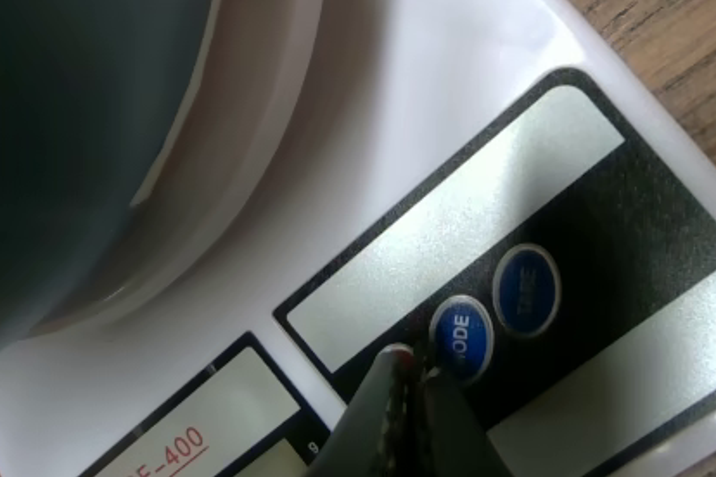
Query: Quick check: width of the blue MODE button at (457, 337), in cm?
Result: My estimate is 1.0 centimeters.
